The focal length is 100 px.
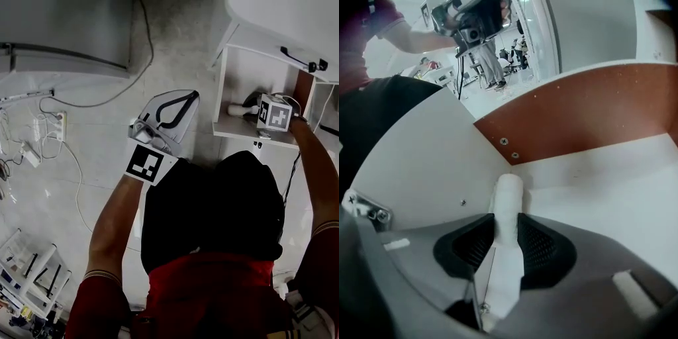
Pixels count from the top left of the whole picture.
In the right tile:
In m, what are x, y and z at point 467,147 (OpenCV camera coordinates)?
(-0.046, -0.024, 0.104)

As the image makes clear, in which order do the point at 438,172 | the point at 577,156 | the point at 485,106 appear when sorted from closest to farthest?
1. the point at 438,172
2. the point at 577,156
3. the point at 485,106

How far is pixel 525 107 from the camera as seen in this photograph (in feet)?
0.289

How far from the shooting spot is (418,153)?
6.1 cm

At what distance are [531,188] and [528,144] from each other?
61 millimetres

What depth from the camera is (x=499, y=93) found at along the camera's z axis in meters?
1.289

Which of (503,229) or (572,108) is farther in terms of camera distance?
(503,229)

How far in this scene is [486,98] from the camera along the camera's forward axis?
1314 millimetres

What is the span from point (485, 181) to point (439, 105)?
9.9 centimetres

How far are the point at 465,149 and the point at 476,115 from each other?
123.6 cm

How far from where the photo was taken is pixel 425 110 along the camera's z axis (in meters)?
0.066

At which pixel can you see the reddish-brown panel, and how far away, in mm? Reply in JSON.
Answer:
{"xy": [593, 112], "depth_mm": 75}

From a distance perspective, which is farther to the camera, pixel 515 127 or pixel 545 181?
pixel 545 181

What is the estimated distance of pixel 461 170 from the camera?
0.308 feet

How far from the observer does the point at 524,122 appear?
103 mm

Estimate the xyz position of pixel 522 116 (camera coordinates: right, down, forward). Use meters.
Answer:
(0.015, -0.056, 0.097)

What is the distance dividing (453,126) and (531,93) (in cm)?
8.3

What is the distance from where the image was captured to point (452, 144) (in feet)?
0.292
